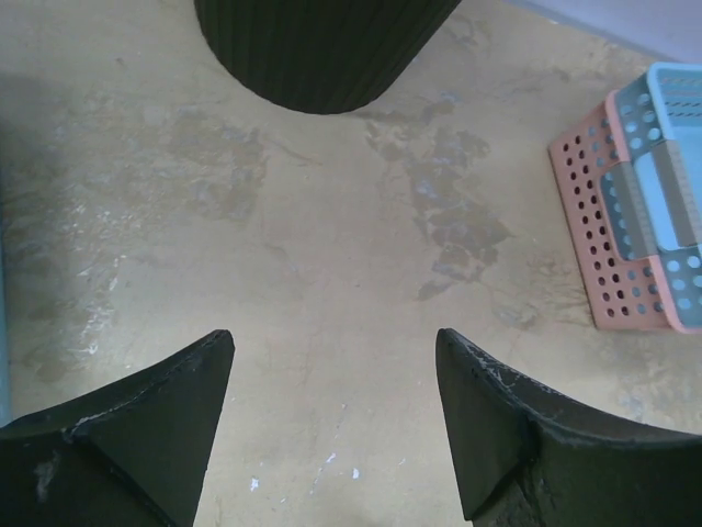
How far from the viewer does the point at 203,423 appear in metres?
0.119

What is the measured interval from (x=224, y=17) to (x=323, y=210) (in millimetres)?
148

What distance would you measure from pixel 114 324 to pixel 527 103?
42.6 cm

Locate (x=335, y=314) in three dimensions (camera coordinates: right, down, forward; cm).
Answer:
(-1.6, 3.6, 32.5)

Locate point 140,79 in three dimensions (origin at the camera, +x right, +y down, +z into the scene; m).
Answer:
(-0.160, -0.139, 0.314)

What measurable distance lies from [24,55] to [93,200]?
0.370ft

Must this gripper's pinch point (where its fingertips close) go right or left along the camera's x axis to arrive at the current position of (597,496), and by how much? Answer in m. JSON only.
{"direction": "right", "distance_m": 0.040}

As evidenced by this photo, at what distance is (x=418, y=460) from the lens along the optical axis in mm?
322

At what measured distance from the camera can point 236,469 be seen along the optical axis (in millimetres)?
280

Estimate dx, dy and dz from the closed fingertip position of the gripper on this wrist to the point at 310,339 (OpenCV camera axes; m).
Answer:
(-0.025, 0.028, 0.167)

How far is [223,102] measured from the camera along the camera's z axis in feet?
1.086

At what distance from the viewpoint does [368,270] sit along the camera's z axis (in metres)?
0.341

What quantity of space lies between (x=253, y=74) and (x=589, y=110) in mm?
370

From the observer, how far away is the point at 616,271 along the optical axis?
1.215ft

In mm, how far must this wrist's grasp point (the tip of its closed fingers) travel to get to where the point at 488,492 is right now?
71

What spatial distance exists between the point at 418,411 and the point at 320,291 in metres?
0.120

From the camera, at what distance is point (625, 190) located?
348 mm

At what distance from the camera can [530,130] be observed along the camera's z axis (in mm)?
433

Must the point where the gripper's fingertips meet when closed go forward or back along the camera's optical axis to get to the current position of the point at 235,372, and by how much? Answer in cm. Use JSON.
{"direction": "forward", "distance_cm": 14.5}

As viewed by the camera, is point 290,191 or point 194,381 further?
point 290,191

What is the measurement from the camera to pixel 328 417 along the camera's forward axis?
1.008 ft

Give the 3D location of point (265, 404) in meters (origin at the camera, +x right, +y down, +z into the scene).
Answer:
(-0.063, 0.095, 0.295)

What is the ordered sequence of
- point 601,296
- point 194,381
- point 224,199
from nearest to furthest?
point 194,381, point 224,199, point 601,296

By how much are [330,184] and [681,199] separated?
26.1 cm

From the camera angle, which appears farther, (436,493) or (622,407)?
(622,407)

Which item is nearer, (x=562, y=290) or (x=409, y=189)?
(x=409, y=189)

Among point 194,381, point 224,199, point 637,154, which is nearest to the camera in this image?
point 194,381
